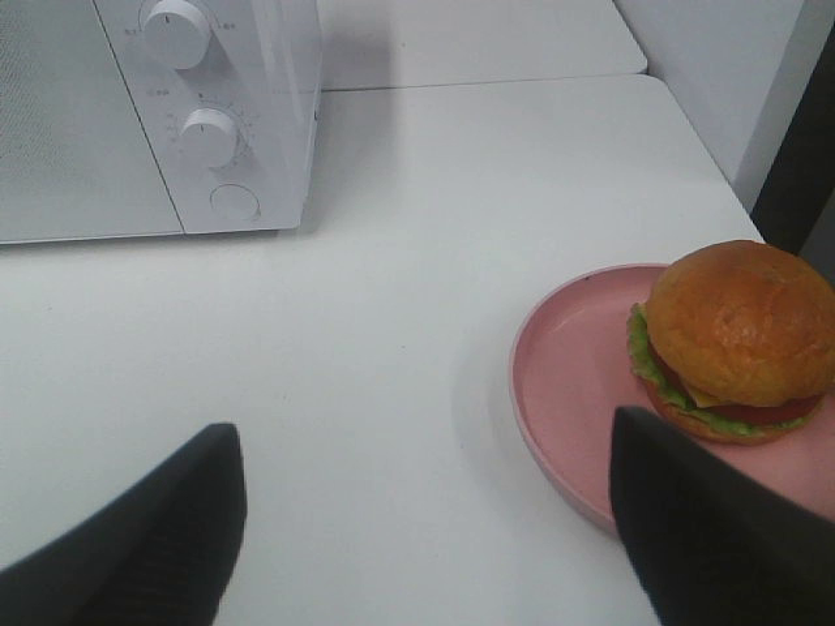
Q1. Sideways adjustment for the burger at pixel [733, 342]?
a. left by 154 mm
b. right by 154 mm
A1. b

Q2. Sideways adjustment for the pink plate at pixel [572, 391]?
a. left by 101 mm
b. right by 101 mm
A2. b

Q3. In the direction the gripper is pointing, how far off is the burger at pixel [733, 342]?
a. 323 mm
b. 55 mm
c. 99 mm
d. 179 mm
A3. d

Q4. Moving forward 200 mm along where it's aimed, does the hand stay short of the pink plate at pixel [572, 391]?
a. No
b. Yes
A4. b

